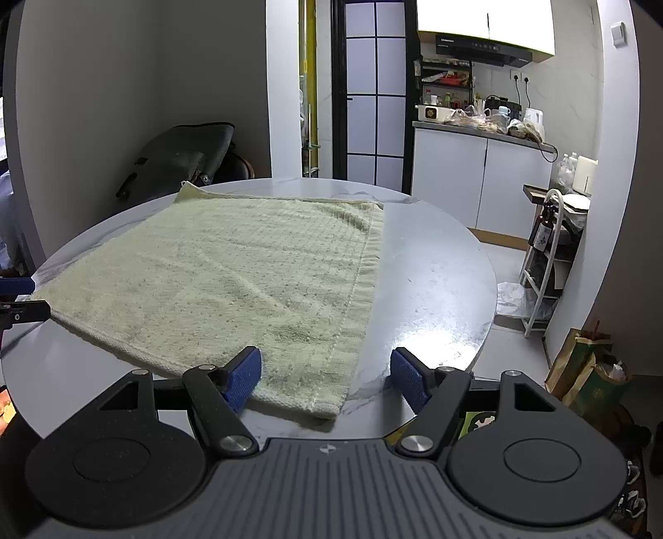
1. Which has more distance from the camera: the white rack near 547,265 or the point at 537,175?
The point at 537,175.
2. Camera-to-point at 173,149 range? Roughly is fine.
Around 807 mm.
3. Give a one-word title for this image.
Towel
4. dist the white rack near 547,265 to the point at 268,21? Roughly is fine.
Around 1340 mm.
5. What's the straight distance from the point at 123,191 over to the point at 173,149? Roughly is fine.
Around 212 mm.
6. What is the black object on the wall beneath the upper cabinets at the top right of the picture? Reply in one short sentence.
It is a range hood.
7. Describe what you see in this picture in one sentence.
A pale cloth lies spread on a round white table in front of a black gripper with blue pads, with a kitchen area with white cabinets in the background.
